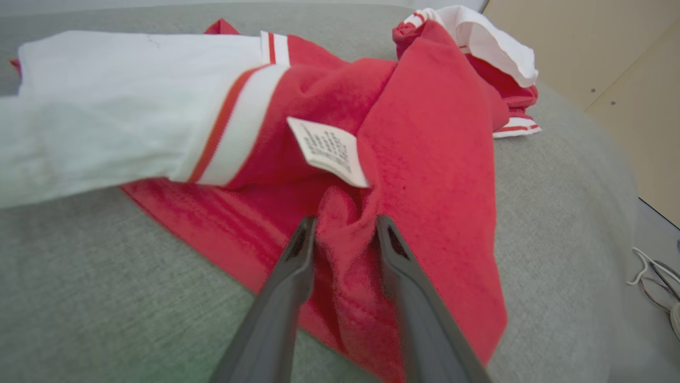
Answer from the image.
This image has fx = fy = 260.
- How far from the camera would you say the red garment at pixel (435, 132) is, in millimetres? A rough figure will do.
- 126 millimetres.
- Give me the depth of the spot at (602, 349). In millimetres, please. A rough figure will do.
- 133 millimetres.
- For this image, determine the depth of the spot at (589, 261). In millimetres, please. A rough figure will do.
- 169 millimetres.
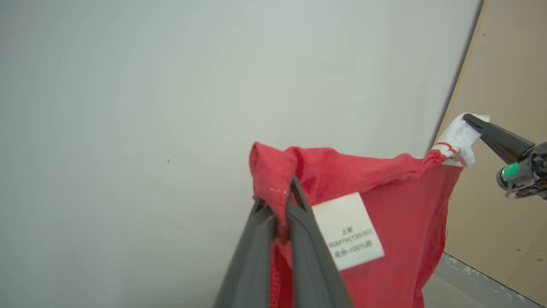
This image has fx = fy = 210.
- How far from the camera would you say the spot at (68, 273) is, in millimetres? A rough figure will do.
- 363 millimetres.
- Give me the depth of the pale wall at pixel (150, 107). In millimetres, please. A rough figure will do.
- 352 millimetres.
- For this image, determine the depth of the spot at (51, 51). In millimetres, please. A rough figure will do.
- 266 millimetres.
